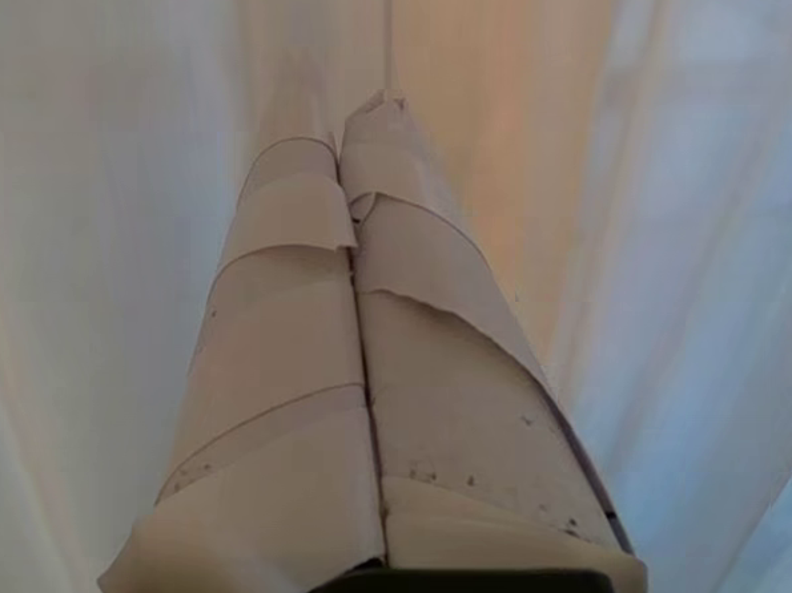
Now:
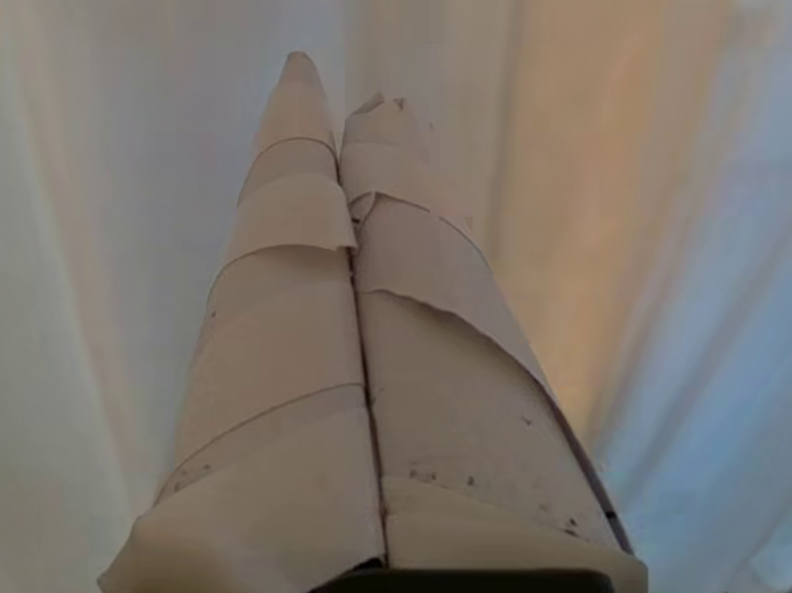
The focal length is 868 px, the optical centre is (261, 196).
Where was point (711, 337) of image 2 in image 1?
[645, 386]
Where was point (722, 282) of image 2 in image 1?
[649, 331]
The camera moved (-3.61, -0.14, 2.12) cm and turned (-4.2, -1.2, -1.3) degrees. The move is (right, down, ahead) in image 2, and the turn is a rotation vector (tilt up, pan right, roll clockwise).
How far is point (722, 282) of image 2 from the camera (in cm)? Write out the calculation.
Match in image 1: (649, 331)
Lens distortion: small
Corrected for the turn = (649, 331) rotated by (4.2, 1.2, 1.3) degrees = (665, 276)
Shift in x = 665 - 722 = -57 px
Pixels from centre = 665 - 261 = 404 px
Depth = (focal length · move right - pixels from centre · move ahead) / shift = (868 · (-3.61) - 404 · 2.12) / (-57) = (-3133.48 - 856.48) / (-57) = -3989.96 / (-57) = 70.0 cm
